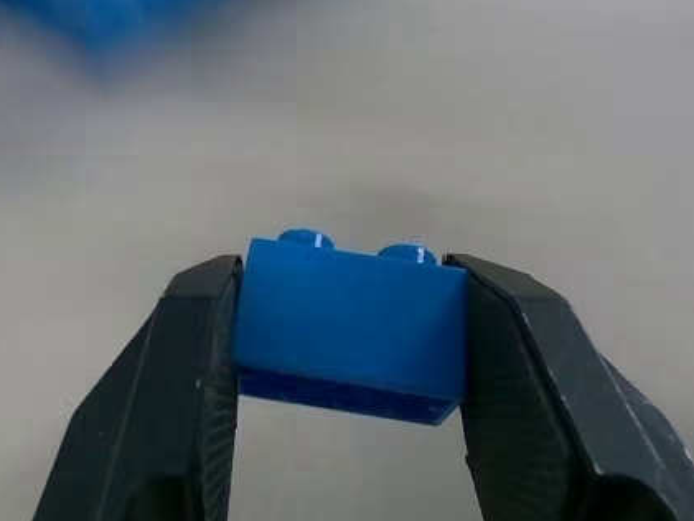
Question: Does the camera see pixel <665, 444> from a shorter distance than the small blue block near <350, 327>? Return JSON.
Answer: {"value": true}

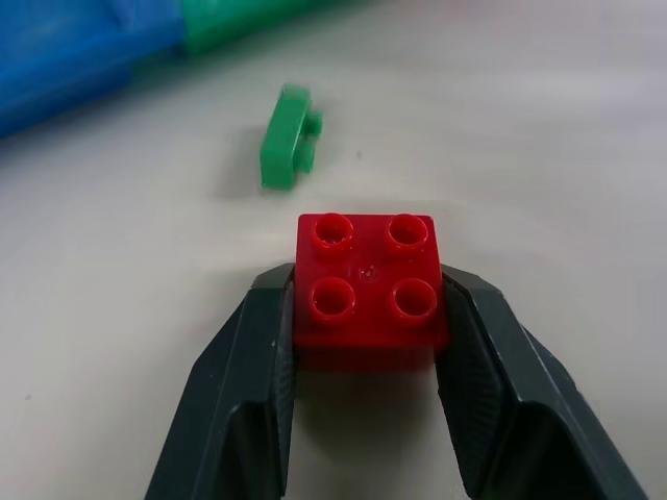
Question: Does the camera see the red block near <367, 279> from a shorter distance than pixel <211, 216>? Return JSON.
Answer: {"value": true}

